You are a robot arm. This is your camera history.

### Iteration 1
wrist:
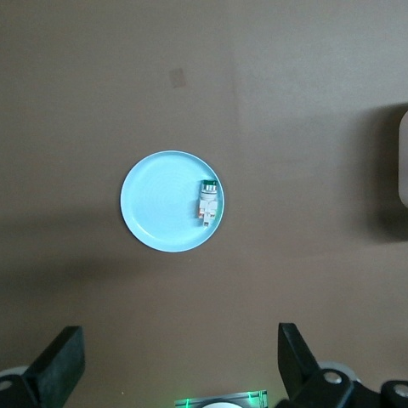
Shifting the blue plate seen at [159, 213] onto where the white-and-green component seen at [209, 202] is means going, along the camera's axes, 9.1 cm right, 2.0 cm up and 3.2 cm back.

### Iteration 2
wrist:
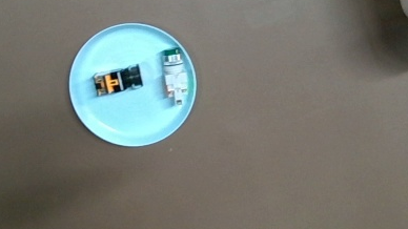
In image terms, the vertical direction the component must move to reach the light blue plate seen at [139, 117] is down.
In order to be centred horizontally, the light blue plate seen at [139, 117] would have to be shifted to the right.
